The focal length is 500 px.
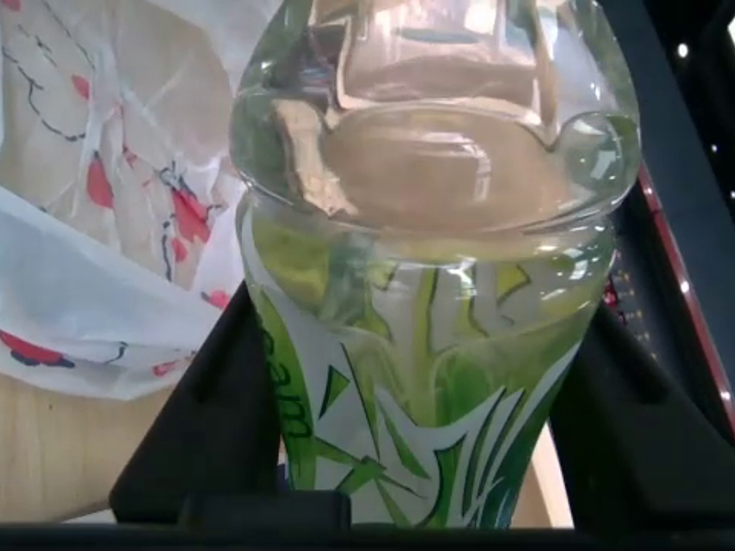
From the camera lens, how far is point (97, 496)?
206 millimetres

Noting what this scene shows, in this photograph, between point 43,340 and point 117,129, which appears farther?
point 117,129

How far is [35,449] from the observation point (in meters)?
0.190

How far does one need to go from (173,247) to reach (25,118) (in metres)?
0.104

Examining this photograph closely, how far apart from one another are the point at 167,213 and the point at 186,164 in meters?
0.050

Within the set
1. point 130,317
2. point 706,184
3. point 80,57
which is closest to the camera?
point 130,317

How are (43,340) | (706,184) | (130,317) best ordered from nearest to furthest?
(43,340) → (130,317) → (706,184)

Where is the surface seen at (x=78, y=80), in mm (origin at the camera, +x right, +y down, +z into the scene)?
(-156, -106, 273)

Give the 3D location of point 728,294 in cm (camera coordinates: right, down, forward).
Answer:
(177.3, 9.4, 245.0)

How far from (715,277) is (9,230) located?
2.948 m

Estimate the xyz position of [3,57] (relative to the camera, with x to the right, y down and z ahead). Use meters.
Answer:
(-0.165, -0.099, 0.230)

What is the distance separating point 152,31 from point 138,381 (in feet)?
0.812

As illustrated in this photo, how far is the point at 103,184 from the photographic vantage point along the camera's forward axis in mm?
267

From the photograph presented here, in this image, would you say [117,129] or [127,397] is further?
[117,129]

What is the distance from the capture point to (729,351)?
2368 mm

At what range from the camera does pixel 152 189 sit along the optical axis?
1.008 ft

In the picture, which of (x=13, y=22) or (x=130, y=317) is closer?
(x=130, y=317)

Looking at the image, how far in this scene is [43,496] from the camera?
186 mm

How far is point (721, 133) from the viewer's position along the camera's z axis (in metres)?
2.682

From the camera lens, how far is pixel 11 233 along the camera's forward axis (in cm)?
16.7

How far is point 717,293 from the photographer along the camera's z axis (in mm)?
2453

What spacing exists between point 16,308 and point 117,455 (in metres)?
0.084

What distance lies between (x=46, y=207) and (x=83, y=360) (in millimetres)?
79
